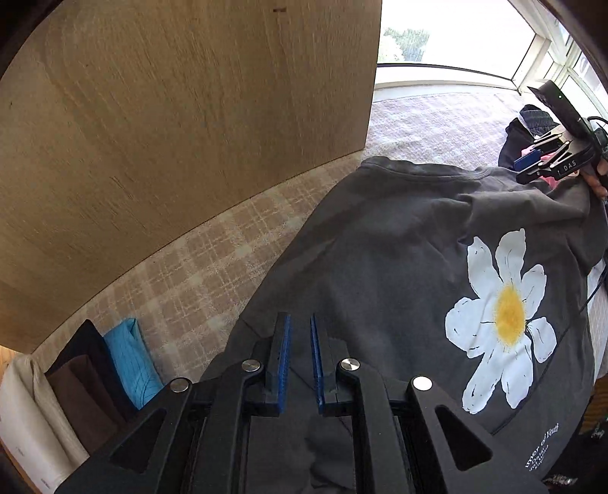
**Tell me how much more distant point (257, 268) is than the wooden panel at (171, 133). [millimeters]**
60 millimeters

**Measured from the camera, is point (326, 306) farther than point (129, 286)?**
no

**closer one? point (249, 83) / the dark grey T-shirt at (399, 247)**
point (249, 83)

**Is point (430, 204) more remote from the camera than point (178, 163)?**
yes

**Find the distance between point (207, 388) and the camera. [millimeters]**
63 millimeters

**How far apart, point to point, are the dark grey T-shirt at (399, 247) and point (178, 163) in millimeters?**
195 millimeters

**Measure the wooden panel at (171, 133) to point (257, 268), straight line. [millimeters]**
134 millimeters

